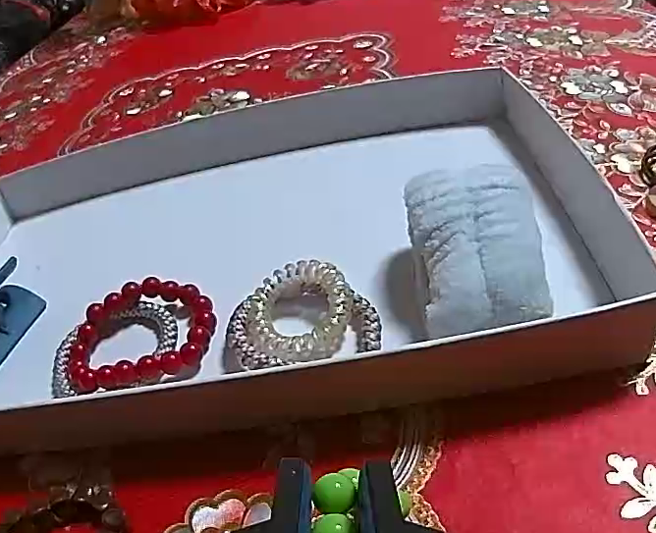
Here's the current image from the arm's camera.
**How far is it from the surface at (532, 352) over to the surface at (618, 270)?
A: 63 mm
B: 30 mm**
A

**Who's farther from the camera here, the surface at (532, 352) or the surface at (388, 123)?
A: the surface at (532, 352)
B: the surface at (388, 123)**
B

**I need to know which is nearer the camera, the surface at (178, 487) or the surface at (1, 374).
A: the surface at (1, 374)
B: the surface at (178, 487)**
B

**What's the distance to the surface at (644, 181) from the camera position?
A: 285 mm
B: 172 mm**
A

**What distance is the surface at (307, 407) from the camera at?
A: 325 mm
B: 199 mm
C: 530 mm**
B

**Is the gap between the camera and the surface at (618, 270) smaller than 92 mm?
A: Yes
B: No**
B

